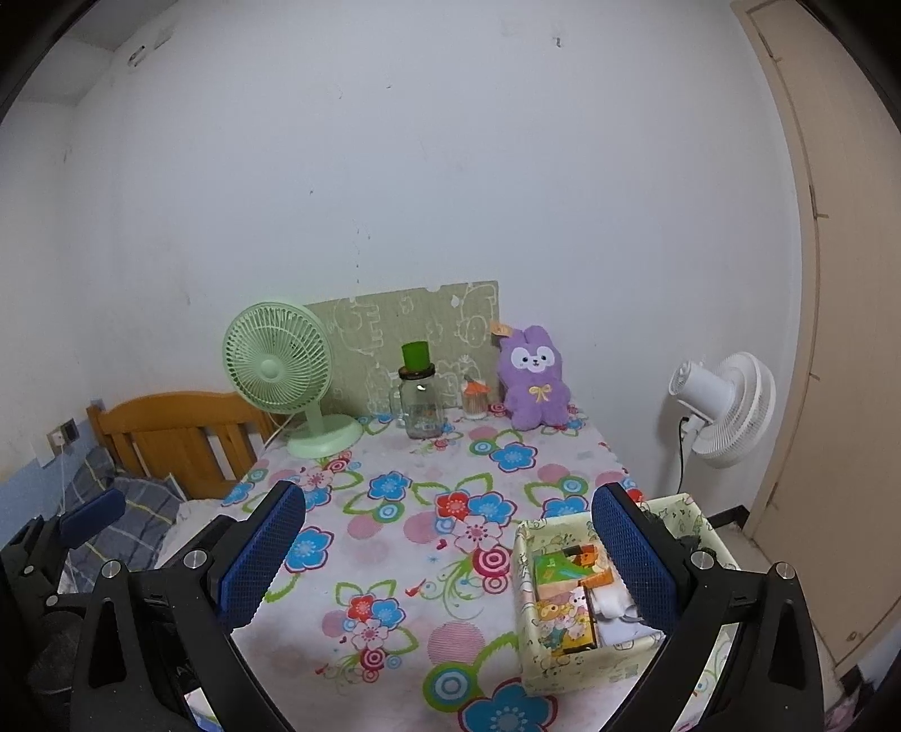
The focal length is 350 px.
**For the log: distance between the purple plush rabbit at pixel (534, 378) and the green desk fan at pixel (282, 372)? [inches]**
Straight line: 18.3 inches.

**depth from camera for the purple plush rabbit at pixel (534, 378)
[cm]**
Roughly 66.5 centimetres from the viewpoint.

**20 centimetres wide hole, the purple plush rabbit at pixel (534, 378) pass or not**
yes

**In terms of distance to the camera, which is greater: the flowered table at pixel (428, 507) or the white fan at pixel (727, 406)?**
That's the white fan.

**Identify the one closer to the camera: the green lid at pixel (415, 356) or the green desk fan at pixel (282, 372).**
The green desk fan is the nearer one.

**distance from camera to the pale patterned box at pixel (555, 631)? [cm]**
I'd estimate 22.9 centimetres.

